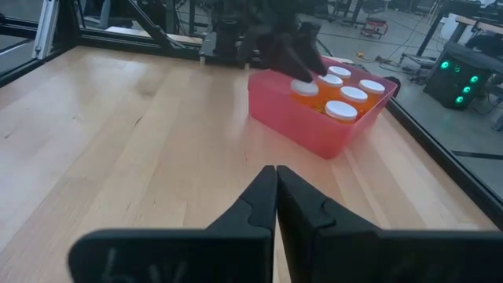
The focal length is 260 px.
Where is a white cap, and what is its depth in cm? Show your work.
Position in the image: (339, 109)
Endpoints: (325, 105), (356, 115)
Size in pixels = √((356 - 325)² + (115 - 105)²) = 33 px
Real size ≈ 4.5 cm
Distance from the camera = focal length × real size / size in pixels = 260 × 4.5 / 33 = 35.5 cm
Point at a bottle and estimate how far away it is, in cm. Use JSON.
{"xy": [374, 89], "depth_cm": 45.2}
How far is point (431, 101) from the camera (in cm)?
316.5
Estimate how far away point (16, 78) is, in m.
0.442
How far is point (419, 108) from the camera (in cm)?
288.6
